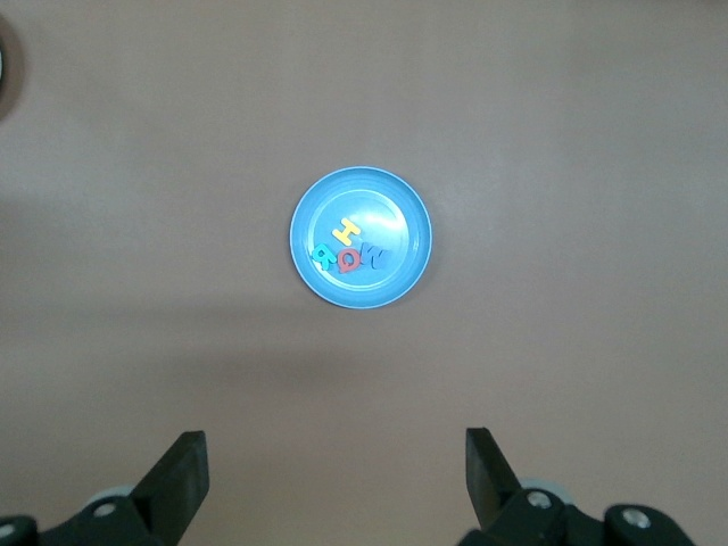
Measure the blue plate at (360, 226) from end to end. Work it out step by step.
Physical span: about 19.7 cm
Edge pixels: (310, 288), (410, 188)
Apparent span = sqrt((410 - 310)^2 + (288 - 188)^2) = 141 px
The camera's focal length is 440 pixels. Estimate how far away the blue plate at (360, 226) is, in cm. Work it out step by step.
Distance from the camera = focal length * physical span / apparent span = 440 * 19.7 / 141 = 61.5 cm
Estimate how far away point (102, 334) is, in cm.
64.5
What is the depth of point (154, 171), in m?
0.629
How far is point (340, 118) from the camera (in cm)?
62.4
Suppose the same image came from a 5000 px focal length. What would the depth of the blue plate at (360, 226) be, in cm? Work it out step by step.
Distance from the camera = focal length * physical span / apparent span = 5000 * 19.7 / 141 = 698.6 cm
